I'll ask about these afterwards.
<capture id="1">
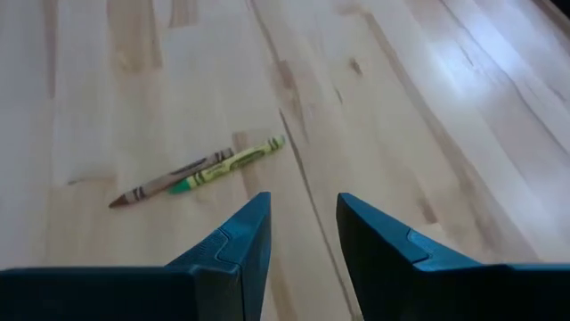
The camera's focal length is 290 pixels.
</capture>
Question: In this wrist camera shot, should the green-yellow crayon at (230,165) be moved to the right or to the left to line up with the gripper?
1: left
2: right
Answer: 2

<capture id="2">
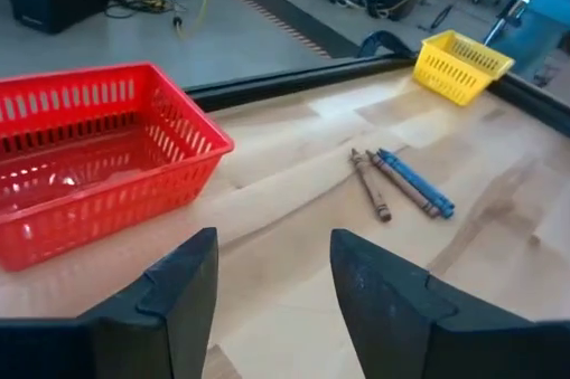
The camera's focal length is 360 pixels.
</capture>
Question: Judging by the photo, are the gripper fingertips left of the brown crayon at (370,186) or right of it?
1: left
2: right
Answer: 1

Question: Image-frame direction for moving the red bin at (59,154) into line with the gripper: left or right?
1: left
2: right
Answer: 2

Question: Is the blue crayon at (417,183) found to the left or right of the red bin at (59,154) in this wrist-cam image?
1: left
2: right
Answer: 2

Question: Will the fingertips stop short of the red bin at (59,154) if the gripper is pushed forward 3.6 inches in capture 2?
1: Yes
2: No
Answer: 1

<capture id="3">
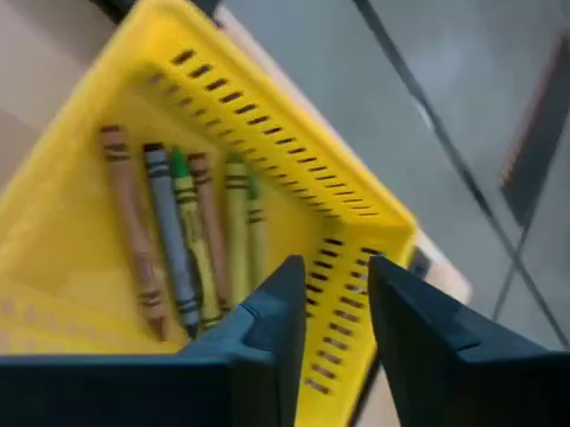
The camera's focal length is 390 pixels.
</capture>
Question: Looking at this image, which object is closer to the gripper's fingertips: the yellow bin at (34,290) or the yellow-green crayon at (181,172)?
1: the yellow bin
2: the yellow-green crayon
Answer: 2

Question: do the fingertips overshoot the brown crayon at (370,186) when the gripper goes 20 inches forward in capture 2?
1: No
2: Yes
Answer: 2

